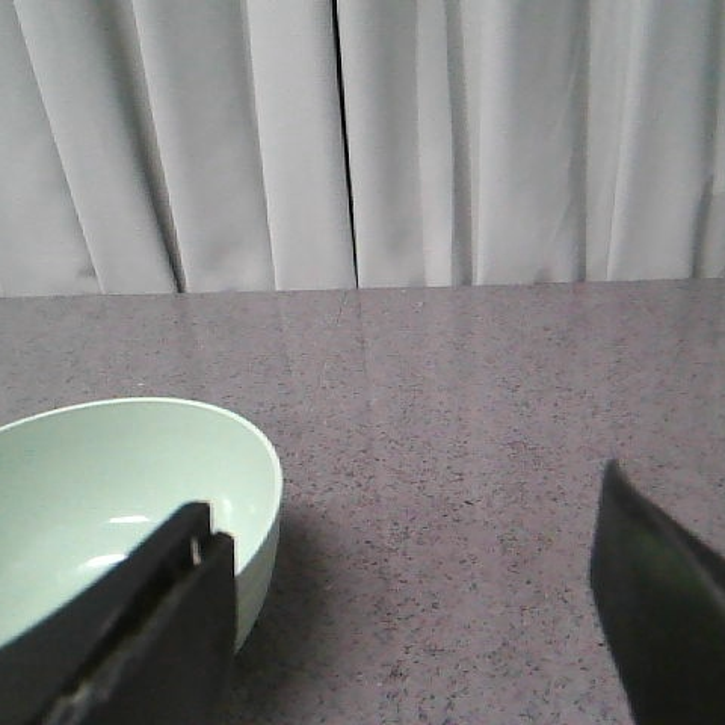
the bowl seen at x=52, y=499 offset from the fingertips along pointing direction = 27 centimetres.
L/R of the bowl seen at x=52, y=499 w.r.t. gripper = Left.
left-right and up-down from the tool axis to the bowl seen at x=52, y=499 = Left 20 centimetres / down 16 centimetres.
